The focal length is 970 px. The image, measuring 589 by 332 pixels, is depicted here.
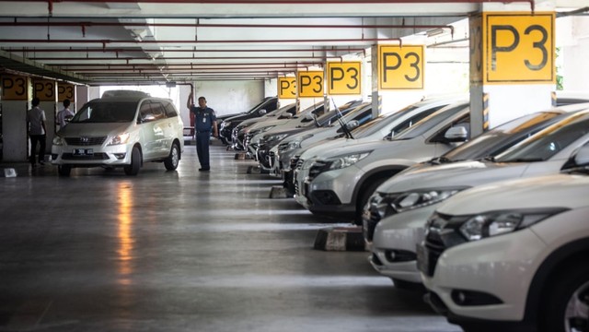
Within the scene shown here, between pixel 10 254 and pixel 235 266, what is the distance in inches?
96.5

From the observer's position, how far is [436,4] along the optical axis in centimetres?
1362

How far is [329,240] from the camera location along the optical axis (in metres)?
9.69

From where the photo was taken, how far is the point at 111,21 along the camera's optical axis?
18672mm

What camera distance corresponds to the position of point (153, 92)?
207ft

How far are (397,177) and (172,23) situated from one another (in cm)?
1176

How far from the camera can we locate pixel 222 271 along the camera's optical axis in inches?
340

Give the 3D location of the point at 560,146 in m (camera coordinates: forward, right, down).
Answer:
(7.33, 2.01, -0.15)

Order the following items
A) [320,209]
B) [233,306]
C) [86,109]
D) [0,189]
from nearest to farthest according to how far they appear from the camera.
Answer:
1. [233,306]
2. [320,209]
3. [0,189]
4. [86,109]

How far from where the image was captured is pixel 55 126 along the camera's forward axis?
31.4 metres

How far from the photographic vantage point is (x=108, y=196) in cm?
1609

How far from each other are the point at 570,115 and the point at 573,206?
11.4 ft

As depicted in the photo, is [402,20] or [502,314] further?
[402,20]

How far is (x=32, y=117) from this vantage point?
25.3 metres

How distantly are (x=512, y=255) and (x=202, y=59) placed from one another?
2380 cm

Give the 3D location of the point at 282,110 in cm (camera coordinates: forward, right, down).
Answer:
(2991, -35, -171)

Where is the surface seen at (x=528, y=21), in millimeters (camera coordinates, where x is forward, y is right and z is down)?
(12891, 3101, -1907)

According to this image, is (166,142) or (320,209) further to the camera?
(166,142)

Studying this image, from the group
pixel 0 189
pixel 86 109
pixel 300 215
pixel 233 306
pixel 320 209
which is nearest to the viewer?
pixel 233 306

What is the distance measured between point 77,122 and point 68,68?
1222 centimetres

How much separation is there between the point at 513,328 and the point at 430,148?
5.67 meters

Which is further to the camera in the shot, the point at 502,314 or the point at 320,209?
the point at 320,209

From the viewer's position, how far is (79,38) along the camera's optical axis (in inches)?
766
